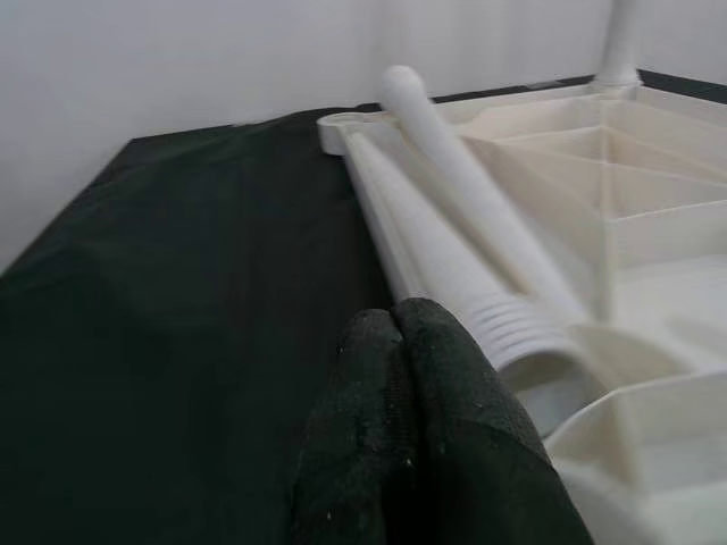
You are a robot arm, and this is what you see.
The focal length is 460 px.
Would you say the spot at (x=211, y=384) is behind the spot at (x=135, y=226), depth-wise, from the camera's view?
No.
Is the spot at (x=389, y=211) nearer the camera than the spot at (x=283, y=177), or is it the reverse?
The spot at (x=389, y=211).
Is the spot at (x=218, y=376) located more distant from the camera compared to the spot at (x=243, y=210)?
No.
